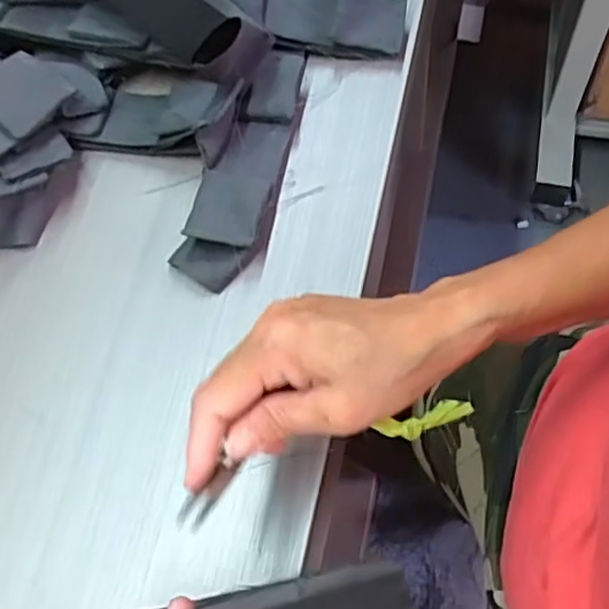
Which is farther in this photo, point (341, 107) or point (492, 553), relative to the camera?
point (341, 107)

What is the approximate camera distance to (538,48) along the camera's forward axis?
4.391ft

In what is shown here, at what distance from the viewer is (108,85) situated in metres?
0.495

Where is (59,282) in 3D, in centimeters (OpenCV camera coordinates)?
(-15.8, -1.3, 46.4)

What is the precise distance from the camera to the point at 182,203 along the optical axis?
46.7cm

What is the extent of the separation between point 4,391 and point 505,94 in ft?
3.858

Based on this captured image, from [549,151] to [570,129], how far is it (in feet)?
0.168

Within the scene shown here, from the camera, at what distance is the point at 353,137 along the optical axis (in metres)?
0.476

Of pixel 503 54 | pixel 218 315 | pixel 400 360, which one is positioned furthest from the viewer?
pixel 503 54

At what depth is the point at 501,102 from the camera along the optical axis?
1.335 metres

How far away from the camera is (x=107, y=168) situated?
0.487 meters

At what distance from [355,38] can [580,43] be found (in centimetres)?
71.0

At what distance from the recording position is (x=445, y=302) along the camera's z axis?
0.983 feet

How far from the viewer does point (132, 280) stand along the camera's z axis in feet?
1.510

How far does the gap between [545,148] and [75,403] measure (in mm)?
1012

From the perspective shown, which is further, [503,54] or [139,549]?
[503,54]

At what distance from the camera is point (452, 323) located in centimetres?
29.3

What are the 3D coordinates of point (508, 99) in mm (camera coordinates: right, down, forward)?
(415, -415, 1343)

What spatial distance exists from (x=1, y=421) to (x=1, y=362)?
0.120 ft

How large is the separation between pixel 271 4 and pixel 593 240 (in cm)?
28.5

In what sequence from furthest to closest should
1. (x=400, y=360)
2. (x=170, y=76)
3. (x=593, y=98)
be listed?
(x=593, y=98) → (x=170, y=76) → (x=400, y=360)

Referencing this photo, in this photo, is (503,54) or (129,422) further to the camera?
(503,54)

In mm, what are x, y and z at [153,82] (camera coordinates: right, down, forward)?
(-102, -152, 491)
